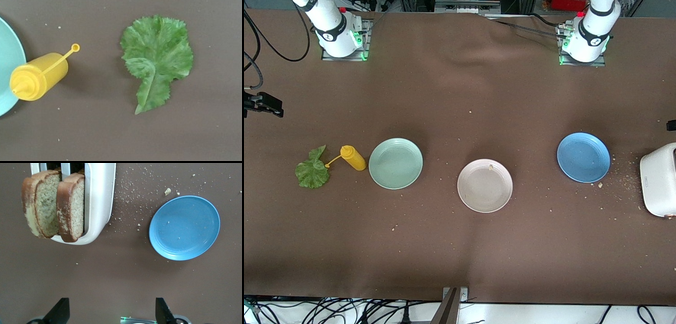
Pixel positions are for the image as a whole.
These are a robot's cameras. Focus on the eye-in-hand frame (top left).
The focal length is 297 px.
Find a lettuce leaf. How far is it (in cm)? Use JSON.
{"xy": [156, 59], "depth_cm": 49.3}
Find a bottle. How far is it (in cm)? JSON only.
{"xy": [40, 75], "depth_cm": 36.9}
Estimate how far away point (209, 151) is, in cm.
55.0
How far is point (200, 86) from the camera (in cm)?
51.7
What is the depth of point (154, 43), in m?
0.486
